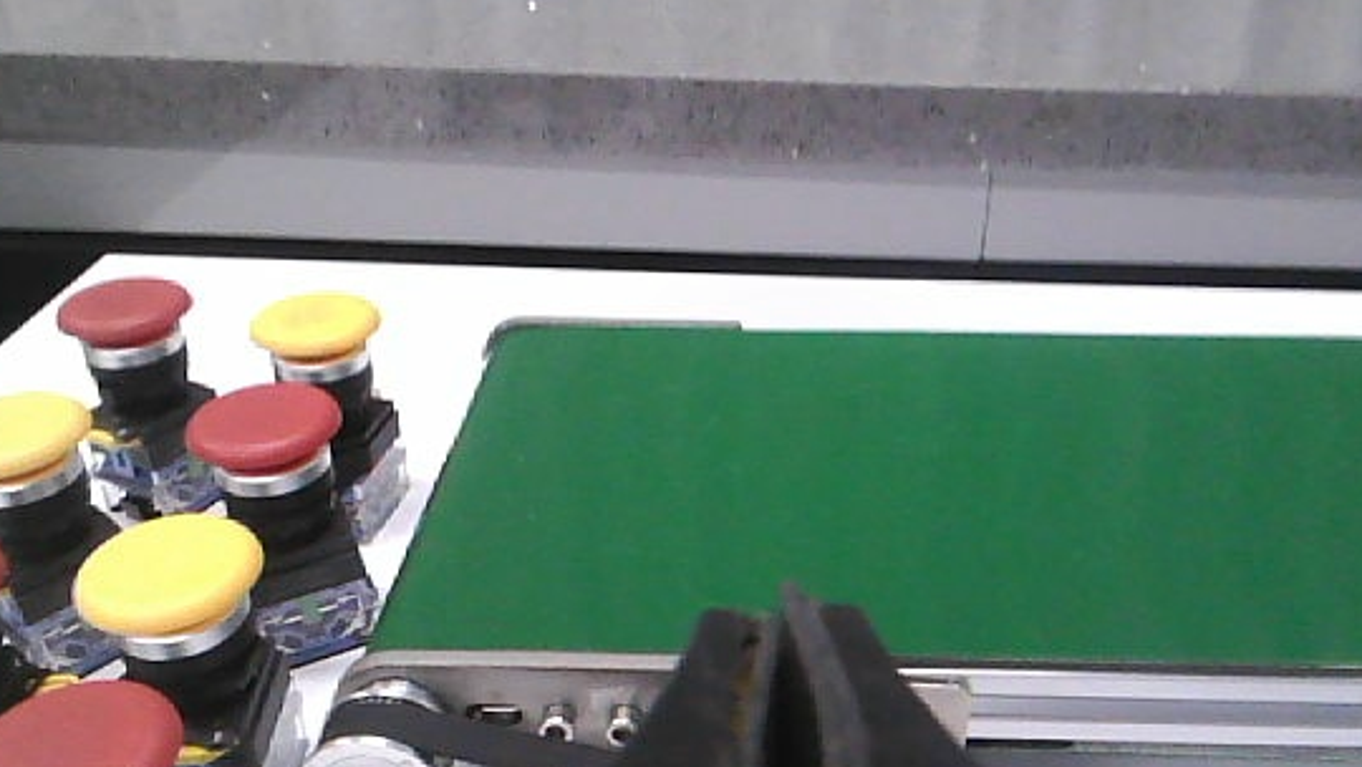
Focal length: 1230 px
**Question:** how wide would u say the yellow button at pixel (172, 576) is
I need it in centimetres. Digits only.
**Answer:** 3.8

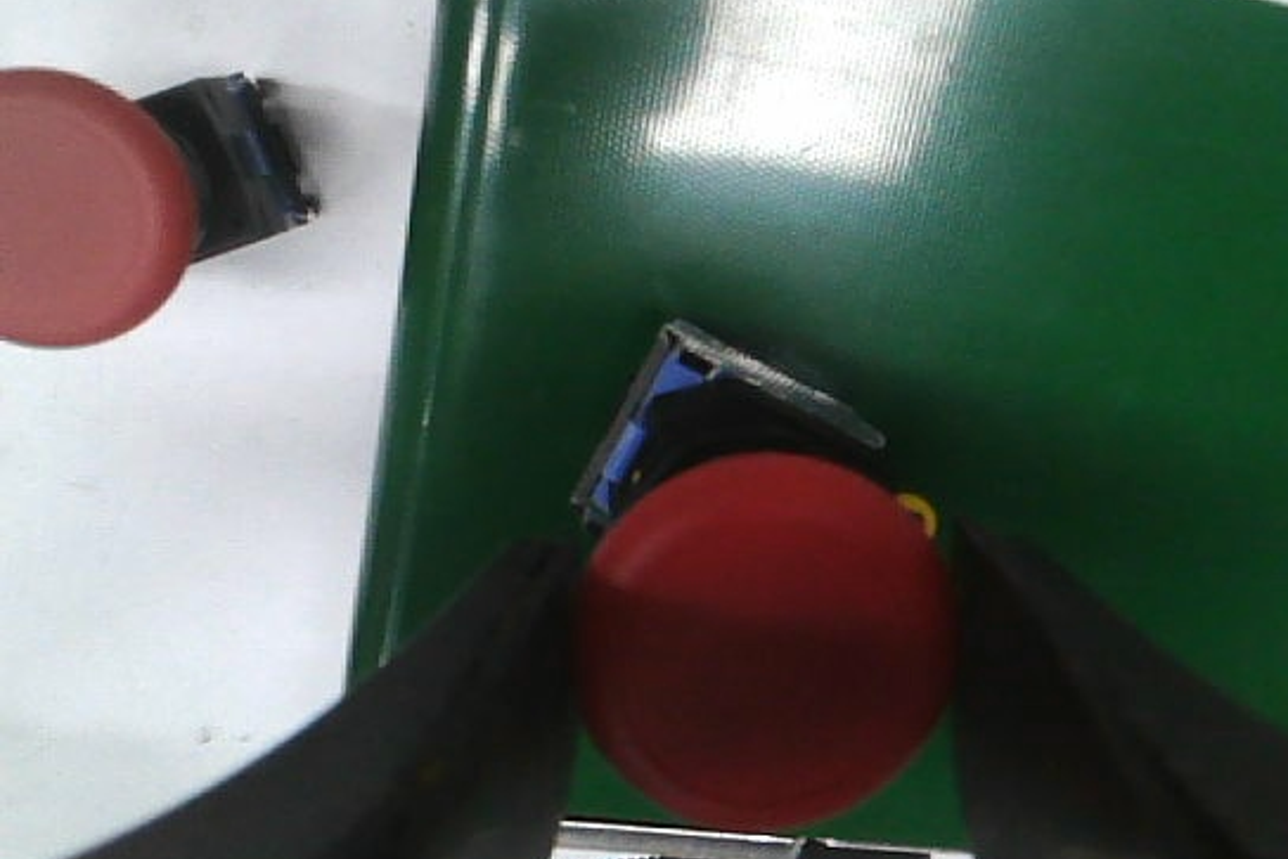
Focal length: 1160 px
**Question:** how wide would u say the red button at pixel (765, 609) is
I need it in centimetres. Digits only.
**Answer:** 3.9

